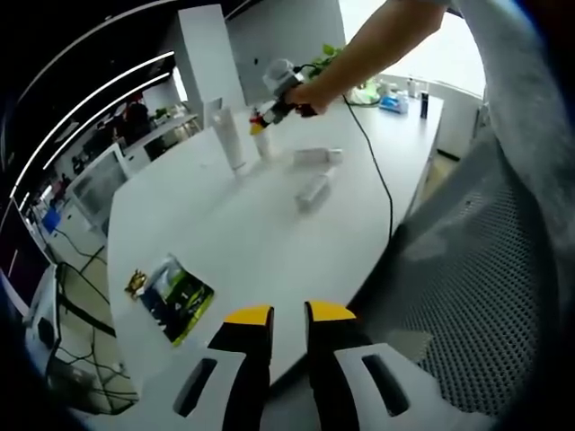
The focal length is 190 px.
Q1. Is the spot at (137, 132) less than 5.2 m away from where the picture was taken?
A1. yep

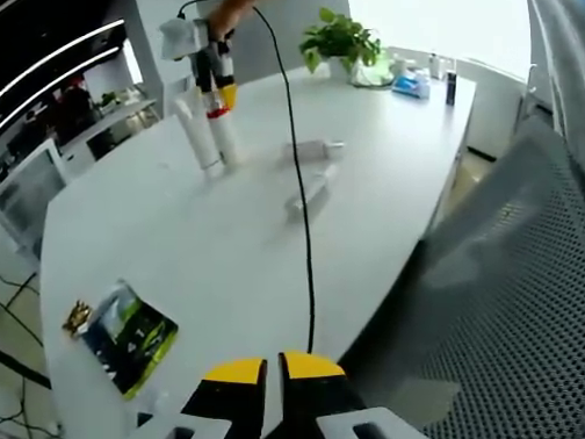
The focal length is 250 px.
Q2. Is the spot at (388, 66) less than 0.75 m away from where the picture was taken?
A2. nope

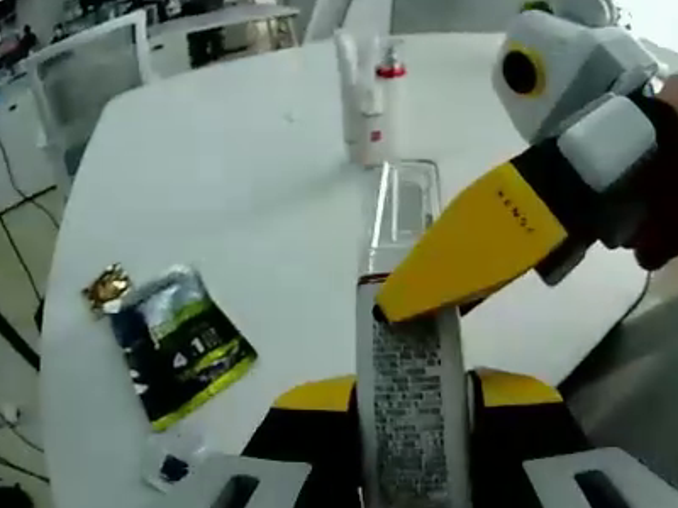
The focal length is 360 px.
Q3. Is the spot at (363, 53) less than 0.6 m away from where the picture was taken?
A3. yep

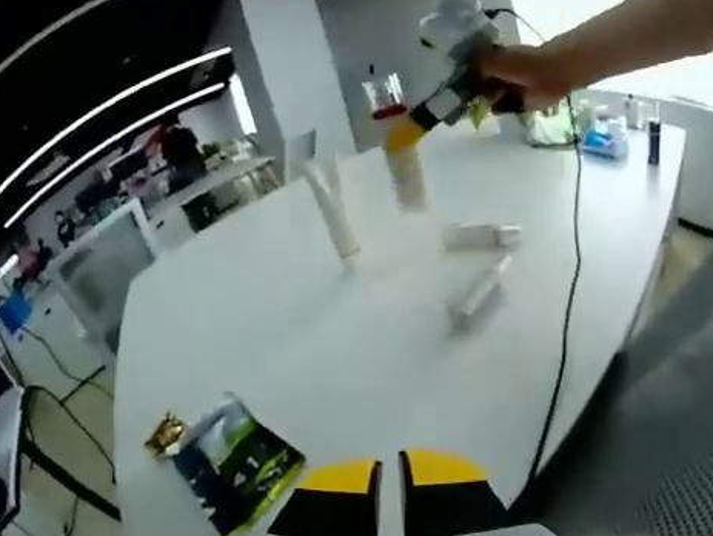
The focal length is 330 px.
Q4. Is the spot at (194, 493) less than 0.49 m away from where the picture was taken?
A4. yep

